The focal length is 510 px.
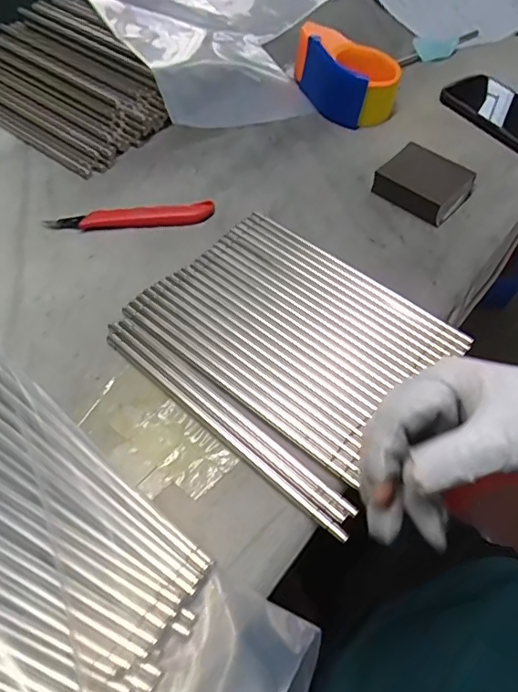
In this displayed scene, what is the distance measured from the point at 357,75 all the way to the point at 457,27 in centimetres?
29.5

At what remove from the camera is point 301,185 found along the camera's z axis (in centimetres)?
52.1

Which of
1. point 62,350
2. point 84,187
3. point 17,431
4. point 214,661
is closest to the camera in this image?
point 214,661

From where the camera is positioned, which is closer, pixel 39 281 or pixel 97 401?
pixel 97 401

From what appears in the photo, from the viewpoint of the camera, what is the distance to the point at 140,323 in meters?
0.412

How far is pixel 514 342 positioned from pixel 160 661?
141.9 cm

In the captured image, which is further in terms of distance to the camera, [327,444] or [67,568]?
[327,444]

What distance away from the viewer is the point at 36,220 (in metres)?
0.472

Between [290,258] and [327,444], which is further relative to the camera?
[290,258]

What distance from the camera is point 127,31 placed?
0.635 metres

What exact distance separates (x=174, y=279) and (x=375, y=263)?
0.179 meters

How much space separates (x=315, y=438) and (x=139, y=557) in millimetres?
138

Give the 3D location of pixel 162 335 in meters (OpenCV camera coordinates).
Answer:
(-0.076, -0.008, 0.407)

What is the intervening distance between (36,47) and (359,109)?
381 mm

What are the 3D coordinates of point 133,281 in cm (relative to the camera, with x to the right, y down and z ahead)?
(-10.7, -5.5, 43.7)

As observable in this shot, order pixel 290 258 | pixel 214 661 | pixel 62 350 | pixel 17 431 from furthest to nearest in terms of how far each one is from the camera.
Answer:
pixel 290 258 → pixel 62 350 → pixel 17 431 → pixel 214 661

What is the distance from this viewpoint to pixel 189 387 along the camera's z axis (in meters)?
0.378

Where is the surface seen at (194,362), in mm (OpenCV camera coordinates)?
(-49, 13, 392)

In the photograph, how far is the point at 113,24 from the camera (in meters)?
0.636

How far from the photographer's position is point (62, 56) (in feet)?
1.916

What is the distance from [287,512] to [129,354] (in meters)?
0.168

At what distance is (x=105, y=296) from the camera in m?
0.427

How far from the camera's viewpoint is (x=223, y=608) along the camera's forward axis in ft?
0.982
